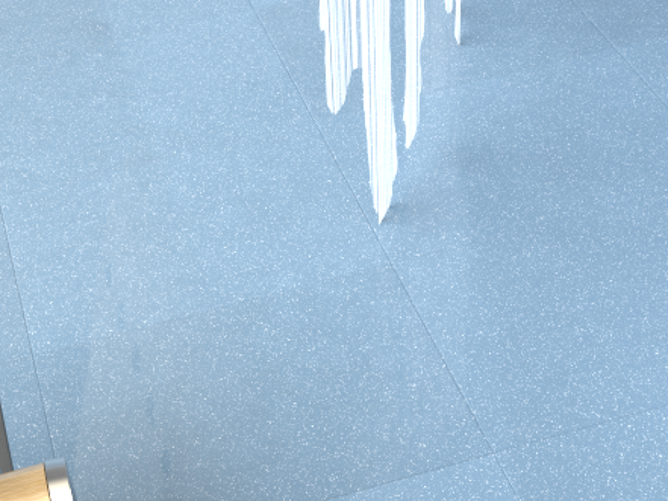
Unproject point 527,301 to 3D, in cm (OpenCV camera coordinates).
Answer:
(37, 10, 266)

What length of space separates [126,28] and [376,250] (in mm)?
1031

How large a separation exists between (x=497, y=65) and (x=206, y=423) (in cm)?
121

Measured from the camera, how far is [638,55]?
320 centimetres

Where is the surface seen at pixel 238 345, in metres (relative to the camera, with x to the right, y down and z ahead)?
(-0.18, 0.18, 2.59)

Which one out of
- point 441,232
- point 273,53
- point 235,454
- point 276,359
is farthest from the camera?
point 273,53

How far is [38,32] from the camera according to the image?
3.38m

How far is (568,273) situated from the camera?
2708 mm

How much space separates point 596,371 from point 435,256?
405 millimetres

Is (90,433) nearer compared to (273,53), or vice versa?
(90,433)

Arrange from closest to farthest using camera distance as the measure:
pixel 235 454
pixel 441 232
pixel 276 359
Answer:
pixel 235 454
pixel 276 359
pixel 441 232

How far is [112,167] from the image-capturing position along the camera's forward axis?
2.98m

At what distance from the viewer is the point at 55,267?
276 centimetres

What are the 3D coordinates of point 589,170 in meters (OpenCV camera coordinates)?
(0.54, -0.17, 2.92)

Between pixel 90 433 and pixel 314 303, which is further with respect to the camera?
pixel 314 303

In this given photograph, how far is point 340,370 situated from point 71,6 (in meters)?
1.43

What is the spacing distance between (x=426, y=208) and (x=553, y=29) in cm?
71

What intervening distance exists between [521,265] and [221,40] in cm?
103

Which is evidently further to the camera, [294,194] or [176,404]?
[294,194]

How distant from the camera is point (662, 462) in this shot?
7.83ft

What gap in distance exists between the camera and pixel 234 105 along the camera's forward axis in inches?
123

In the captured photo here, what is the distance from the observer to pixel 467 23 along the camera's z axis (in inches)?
131

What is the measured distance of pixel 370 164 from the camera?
2.65 meters
